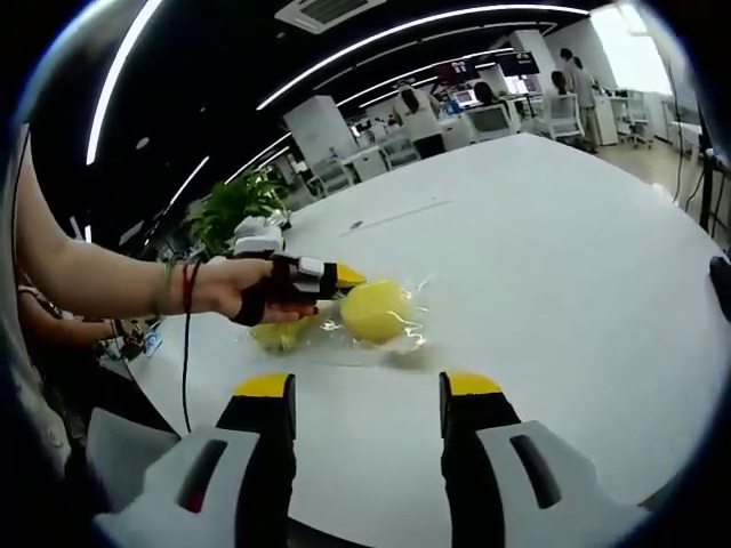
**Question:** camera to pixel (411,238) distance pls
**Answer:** 43.5 centimetres

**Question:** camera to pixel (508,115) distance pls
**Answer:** 171.9 centimetres

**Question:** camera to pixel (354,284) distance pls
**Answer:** 33.3 centimetres

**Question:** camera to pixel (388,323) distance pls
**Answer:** 25.3 centimetres

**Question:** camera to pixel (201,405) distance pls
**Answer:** 28.8 centimetres

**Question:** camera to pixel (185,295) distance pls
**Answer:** 22.5 centimetres

